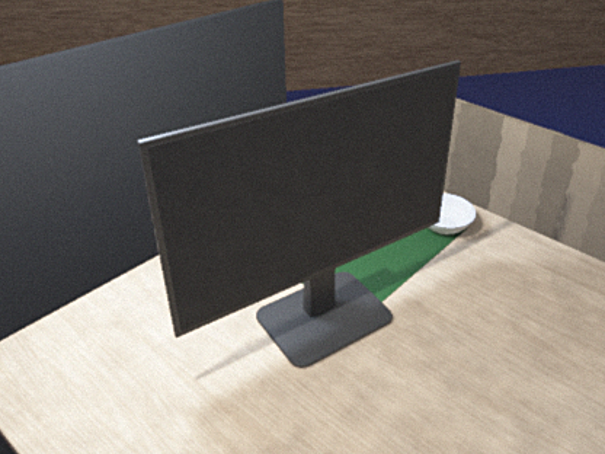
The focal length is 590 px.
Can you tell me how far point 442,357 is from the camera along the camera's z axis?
104.5 centimetres

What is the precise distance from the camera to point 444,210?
54.66 inches

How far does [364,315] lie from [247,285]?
261 millimetres

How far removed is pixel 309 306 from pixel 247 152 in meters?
0.38

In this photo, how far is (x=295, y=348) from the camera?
41.80 inches

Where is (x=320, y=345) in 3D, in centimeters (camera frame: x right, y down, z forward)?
(3.5, 21.0, 106.5)

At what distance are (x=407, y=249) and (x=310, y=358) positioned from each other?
375 mm

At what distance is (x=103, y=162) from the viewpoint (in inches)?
56.19

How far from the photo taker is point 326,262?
1.05 meters

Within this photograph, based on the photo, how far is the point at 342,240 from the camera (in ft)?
3.42

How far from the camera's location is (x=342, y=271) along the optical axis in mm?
1239

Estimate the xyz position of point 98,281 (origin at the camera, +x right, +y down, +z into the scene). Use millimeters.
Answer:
(-506, 135, 1565)

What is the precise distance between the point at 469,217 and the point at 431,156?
0.34m

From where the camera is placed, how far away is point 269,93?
1716 millimetres

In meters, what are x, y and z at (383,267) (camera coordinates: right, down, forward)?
(0.173, 0.085, 1.246)

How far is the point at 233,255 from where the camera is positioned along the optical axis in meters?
0.93
